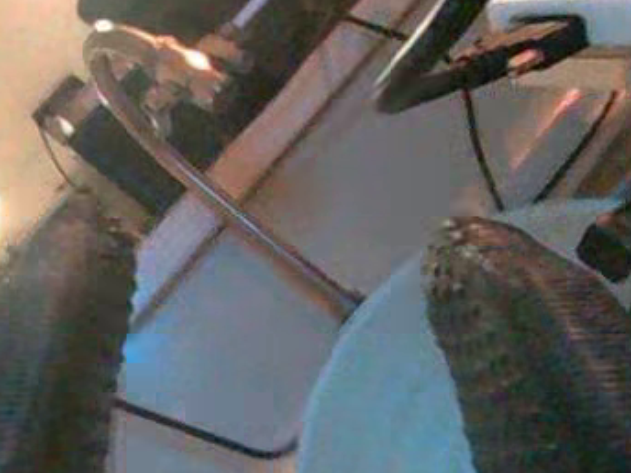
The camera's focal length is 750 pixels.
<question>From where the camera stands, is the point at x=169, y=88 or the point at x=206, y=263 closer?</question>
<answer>point at x=169, y=88</answer>
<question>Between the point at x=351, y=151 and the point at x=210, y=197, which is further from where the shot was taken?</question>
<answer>point at x=351, y=151</answer>
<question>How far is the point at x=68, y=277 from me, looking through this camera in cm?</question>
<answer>7.6</answer>
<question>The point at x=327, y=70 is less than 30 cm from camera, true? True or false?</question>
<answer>False.</answer>
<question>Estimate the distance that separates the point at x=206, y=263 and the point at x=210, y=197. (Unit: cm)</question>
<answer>6.2</answer>
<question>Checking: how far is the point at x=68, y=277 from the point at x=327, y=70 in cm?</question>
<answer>57.3</answer>
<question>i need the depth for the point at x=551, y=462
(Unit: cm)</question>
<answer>7.6</answer>
